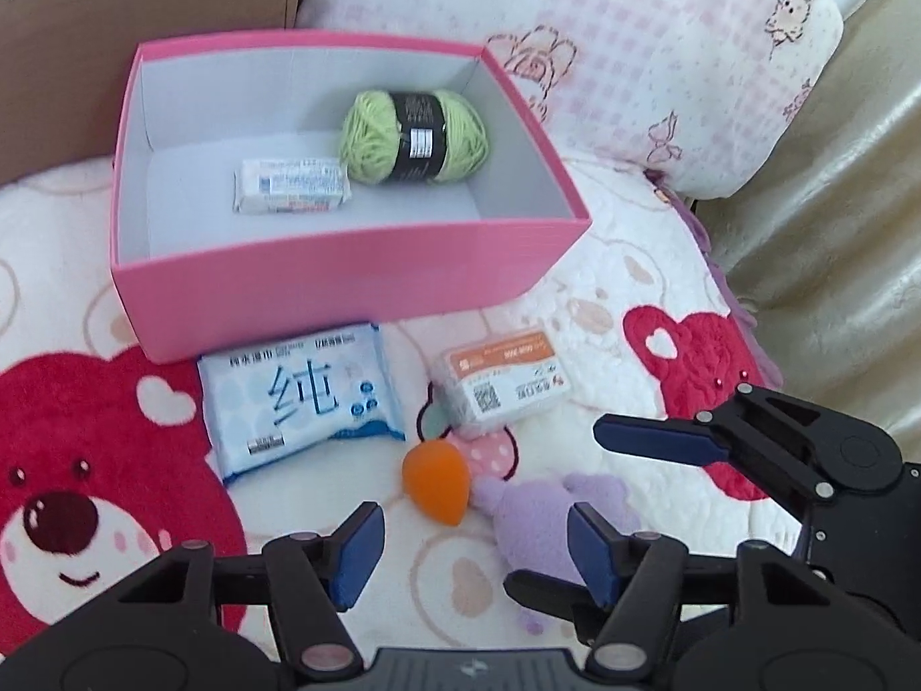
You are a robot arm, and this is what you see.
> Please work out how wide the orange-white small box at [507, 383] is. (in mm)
59 millimeters
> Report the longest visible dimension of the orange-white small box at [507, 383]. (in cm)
9.2 centimeters
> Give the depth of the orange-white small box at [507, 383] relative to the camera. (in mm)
342 millimeters
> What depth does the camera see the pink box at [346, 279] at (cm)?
27.8 centimeters
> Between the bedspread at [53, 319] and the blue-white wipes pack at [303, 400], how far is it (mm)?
200 millimeters
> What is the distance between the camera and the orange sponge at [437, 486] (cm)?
30.1 centimeters
